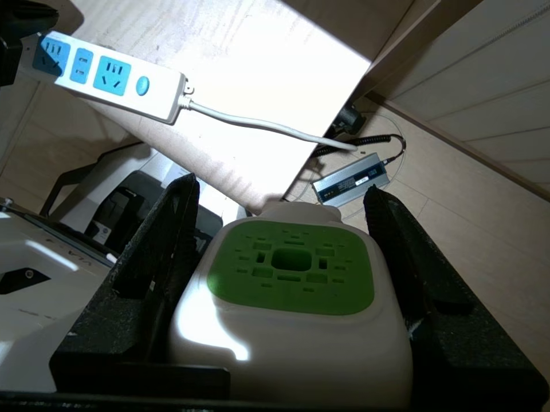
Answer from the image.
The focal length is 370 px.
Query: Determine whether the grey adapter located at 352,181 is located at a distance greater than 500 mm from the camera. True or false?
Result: true
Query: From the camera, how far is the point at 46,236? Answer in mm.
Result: around 400 mm
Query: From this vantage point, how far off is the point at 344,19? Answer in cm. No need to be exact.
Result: around 40 cm
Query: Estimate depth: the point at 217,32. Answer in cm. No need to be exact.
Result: around 39 cm
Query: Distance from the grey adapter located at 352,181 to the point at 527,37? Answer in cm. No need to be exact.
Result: around 60 cm
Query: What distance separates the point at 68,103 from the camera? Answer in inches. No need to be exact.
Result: around 42 in
